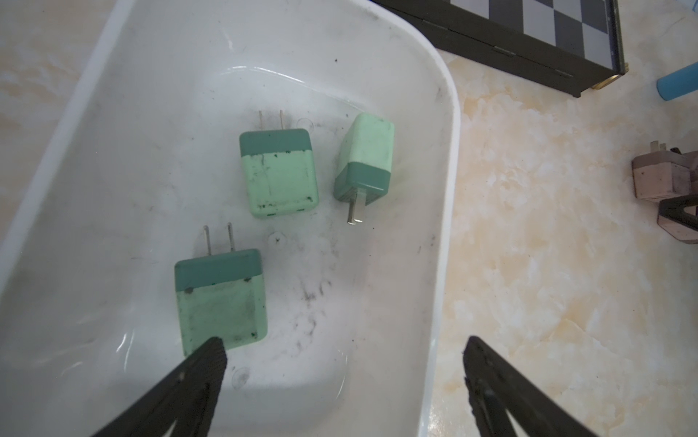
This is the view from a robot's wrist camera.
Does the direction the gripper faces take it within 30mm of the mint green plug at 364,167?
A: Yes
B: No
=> B
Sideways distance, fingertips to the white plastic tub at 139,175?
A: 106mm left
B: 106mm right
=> A
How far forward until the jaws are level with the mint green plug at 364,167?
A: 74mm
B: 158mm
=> A
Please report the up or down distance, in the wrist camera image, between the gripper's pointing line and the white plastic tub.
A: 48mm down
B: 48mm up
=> B
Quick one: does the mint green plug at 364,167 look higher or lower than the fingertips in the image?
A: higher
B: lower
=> A
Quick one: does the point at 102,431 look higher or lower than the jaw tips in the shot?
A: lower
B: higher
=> A
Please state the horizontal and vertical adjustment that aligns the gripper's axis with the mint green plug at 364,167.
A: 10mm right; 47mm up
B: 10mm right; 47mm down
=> A
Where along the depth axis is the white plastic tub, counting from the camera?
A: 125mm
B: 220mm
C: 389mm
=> A
